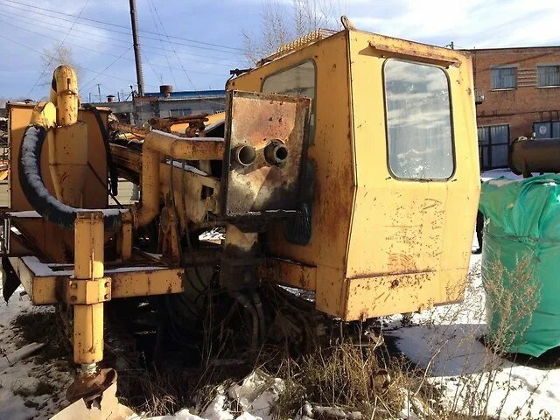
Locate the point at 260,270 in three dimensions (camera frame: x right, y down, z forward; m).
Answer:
(-0.14, 0.42, 3.53)

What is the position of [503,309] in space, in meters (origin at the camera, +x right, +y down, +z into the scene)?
(1.41, 0.63, 3.23)

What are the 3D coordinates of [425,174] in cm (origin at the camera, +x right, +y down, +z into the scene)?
(91, -22, 319)

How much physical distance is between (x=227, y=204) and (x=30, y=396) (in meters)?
2.26

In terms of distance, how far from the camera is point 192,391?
3416 mm

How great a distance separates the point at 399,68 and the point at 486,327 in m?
2.98

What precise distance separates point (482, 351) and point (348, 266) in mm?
2255

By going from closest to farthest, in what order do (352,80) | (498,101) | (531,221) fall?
(352,80) → (531,221) → (498,101)

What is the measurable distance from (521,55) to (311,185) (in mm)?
26141

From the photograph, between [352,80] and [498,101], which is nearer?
[352,80]

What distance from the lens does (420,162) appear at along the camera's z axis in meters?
3.19

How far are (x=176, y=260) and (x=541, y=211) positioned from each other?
292 cm

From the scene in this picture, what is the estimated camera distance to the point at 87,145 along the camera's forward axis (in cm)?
470

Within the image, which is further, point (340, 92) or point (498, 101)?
point (498, 101)

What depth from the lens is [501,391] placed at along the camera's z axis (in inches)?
145

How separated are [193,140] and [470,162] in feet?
5.94

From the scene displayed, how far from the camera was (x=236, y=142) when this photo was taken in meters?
2.79

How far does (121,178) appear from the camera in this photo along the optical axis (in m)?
5.56

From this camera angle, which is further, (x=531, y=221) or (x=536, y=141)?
(x=536, y=141)

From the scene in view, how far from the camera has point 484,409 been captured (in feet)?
9.34

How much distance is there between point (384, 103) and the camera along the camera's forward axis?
302 cm

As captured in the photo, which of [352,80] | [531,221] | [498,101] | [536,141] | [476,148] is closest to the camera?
[352,80]

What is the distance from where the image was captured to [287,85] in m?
3.65
